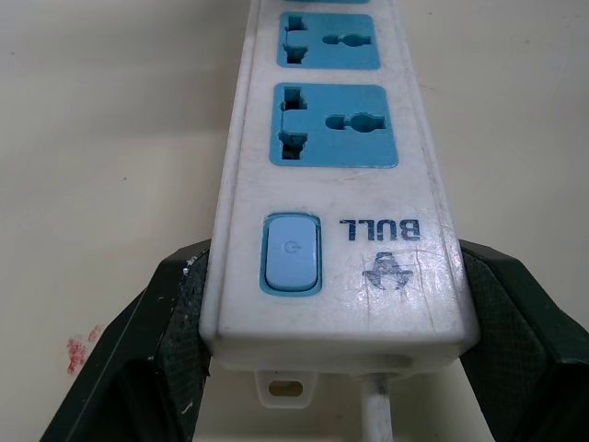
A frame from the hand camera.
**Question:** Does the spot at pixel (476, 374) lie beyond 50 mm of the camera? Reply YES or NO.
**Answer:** YES

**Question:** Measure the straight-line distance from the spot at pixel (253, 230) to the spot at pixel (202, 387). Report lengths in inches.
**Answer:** about 1.4 in

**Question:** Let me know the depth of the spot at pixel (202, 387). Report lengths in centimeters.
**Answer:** about 7.6 cm

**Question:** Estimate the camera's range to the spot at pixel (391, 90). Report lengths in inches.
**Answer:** about 4.3 in

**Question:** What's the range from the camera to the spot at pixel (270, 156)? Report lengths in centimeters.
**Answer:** about 9.5 cm

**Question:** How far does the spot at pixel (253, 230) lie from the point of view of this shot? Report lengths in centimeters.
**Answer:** about 8.3 cm

